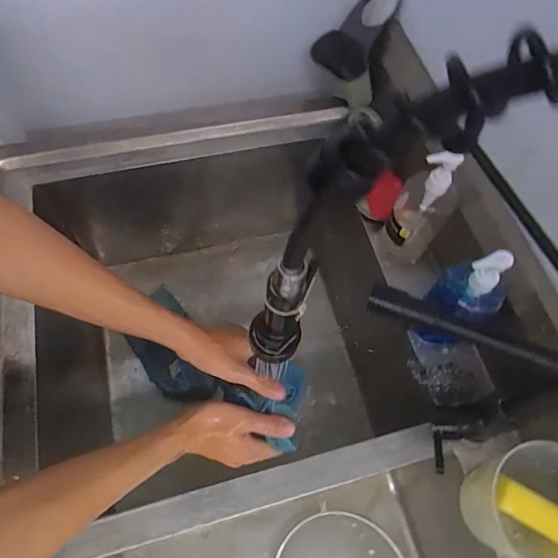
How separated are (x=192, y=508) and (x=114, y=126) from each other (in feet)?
2.056

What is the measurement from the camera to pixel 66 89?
73.6 cm

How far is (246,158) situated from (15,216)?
417 mm

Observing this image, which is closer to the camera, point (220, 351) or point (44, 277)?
point (44, 277)

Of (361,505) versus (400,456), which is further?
(361,505)

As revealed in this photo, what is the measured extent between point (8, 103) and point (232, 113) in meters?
0.375

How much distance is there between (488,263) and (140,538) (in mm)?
485

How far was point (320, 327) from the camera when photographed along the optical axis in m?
0.902

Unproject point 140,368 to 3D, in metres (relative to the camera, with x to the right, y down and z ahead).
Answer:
(-0.275, 0.179, 0.847)

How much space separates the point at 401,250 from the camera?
26.22 inches

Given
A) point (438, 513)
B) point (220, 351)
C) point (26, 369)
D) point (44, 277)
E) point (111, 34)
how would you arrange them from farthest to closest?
1. point (438, 513)
2. point (111, 34)
3. point (26, 369)
4. point (220, 351)
5. point (44, 277)

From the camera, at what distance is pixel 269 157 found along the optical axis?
28.27 inches

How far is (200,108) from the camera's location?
81.2 cm

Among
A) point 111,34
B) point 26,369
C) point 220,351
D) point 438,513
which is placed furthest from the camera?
point 438,513

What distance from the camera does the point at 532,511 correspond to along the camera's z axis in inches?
16.43

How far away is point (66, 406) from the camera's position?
87.3cm

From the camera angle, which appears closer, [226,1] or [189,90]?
[226,1]

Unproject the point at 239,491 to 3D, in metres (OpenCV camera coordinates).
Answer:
(-0.047, 0.251, 0.504)

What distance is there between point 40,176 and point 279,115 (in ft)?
1.366

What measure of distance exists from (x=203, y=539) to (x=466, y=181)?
0.701 meters

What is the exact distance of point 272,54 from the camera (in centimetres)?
76.9

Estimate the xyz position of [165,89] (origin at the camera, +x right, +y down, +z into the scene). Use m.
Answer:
(-0.211, -0.352, 0.793)

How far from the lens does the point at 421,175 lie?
1.876ft
